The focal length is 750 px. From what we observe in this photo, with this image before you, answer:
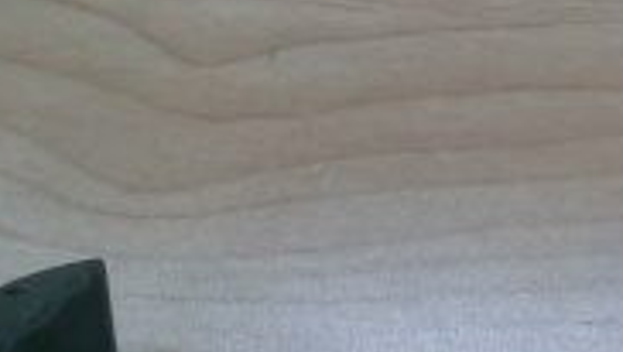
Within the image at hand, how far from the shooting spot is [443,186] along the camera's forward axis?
111 millimetres

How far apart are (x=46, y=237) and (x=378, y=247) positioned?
0.160 ft

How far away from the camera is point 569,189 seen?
108mm

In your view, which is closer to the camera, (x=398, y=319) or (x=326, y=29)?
(x=398, y=319)

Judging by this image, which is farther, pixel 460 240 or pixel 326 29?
pixel 326 29

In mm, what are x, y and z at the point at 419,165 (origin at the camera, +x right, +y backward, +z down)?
(17, -114, -2)

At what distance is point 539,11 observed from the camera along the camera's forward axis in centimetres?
12.7

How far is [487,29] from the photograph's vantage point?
0.414ft

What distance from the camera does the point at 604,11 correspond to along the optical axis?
0.125 m

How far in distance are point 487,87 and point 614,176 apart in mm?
25

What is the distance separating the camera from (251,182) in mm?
115

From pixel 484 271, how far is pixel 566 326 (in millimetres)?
14

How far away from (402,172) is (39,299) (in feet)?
0.184

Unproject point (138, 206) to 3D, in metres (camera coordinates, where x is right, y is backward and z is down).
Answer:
(-0.025, -0.116, 0.005)

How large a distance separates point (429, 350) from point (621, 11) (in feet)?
0.228

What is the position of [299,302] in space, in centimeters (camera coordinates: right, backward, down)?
(-0.1, -10.4, 1.8)

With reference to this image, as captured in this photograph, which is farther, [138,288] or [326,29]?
[326,29]

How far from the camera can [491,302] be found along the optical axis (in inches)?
3.95

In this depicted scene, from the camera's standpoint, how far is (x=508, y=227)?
4.18 inches

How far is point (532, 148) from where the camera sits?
4.45 inches
